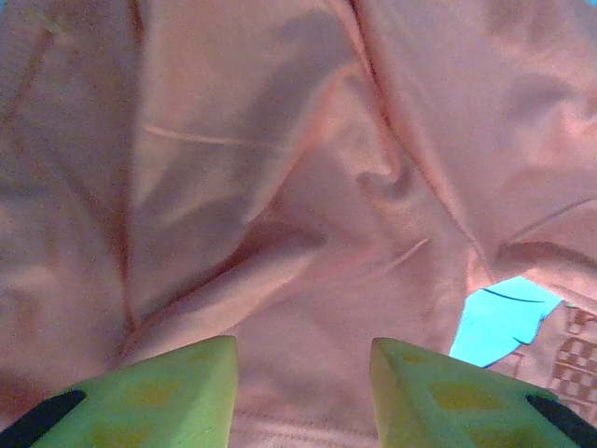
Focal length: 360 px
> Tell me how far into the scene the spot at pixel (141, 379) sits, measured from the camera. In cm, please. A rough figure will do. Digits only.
7
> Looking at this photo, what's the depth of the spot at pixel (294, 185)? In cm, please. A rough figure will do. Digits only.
14
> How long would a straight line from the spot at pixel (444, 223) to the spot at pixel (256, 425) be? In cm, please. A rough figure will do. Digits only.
11
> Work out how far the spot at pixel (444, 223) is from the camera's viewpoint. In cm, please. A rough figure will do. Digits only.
16
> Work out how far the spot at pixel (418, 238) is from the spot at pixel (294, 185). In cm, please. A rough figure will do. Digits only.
6
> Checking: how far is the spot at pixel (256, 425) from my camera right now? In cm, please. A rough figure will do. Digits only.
15
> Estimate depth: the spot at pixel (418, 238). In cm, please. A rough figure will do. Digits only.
15
